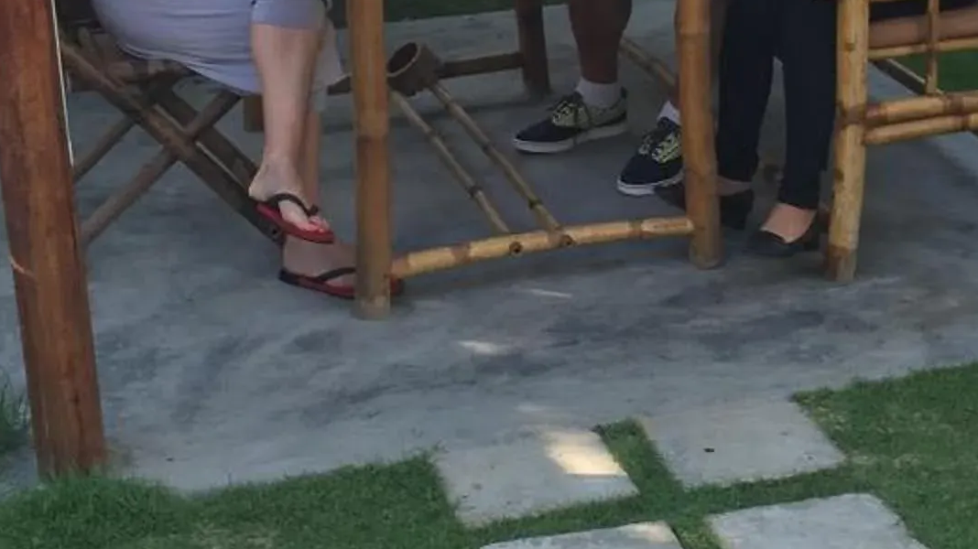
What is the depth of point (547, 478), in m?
3.58
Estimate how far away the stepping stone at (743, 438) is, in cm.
366.8
